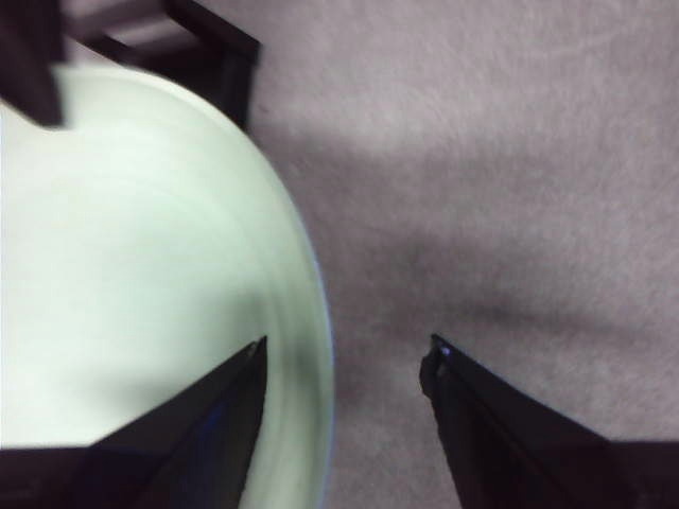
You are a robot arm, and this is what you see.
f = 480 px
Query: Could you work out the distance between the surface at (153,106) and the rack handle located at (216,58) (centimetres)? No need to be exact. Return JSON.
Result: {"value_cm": 20}
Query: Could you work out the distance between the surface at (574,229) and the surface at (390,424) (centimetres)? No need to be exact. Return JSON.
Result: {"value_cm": 14}
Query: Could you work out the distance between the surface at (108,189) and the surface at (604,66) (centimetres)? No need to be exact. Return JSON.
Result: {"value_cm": 21}
